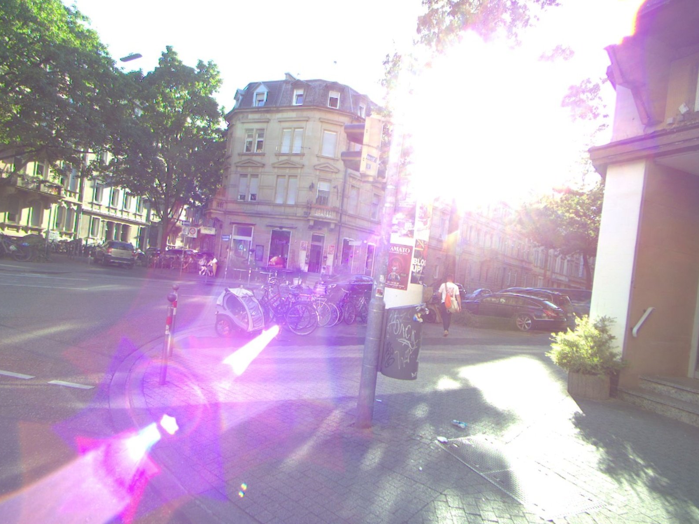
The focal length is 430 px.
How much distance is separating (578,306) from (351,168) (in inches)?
877

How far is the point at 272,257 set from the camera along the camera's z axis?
31981 millimetres

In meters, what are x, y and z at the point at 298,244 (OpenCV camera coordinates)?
(-3.74, -1.23, 31.16)

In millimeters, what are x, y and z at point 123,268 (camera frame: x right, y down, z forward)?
(-14724, 413, 27529)

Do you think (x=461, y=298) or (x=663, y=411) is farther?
(x=461, y=298)

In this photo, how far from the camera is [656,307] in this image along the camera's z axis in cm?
605

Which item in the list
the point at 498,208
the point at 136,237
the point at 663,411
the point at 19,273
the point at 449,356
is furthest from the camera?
the point at 498,208

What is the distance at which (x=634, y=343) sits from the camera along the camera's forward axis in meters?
5.91

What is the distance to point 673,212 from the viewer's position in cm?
614

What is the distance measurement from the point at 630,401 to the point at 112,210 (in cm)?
4937

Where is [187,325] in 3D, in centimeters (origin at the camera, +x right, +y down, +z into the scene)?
(-364, 136, 949)

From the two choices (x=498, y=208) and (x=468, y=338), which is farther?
(x=498, y=208)

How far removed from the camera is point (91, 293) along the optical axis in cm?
1249

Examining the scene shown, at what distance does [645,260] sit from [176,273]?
2816cm

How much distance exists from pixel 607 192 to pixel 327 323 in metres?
6.95

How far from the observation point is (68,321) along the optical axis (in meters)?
8.01

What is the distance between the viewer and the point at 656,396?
5660 mm

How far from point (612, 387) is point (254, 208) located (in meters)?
29.4

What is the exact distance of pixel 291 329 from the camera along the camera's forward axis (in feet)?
31.1

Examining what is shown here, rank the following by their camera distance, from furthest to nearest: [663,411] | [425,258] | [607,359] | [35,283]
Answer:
[35,283] > [425,258] > [607,359] > [663,411]

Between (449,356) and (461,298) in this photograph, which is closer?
(449,356)

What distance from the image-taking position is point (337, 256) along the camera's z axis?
104ft

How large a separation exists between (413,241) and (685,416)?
756cm
